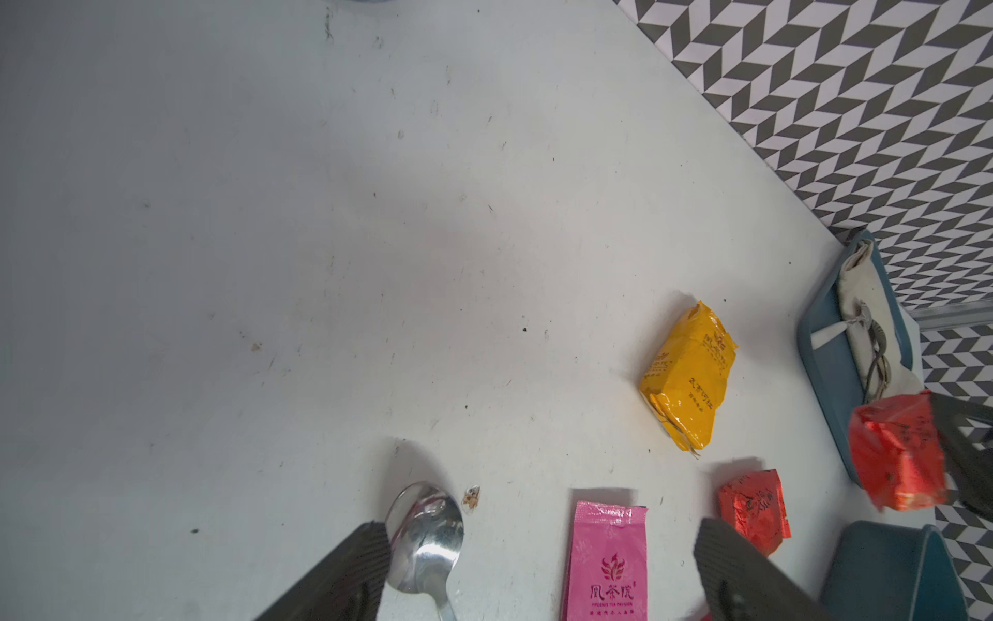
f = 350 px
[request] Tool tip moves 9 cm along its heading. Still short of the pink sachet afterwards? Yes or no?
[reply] No
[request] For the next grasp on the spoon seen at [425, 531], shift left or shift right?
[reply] Left!
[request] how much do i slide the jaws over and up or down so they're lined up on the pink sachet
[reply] Slide 6.1 cm right and 13.2 cm down.
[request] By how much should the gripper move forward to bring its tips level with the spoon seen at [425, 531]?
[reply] The spoon seen at [425, 531] is 4.1 cm ahead.
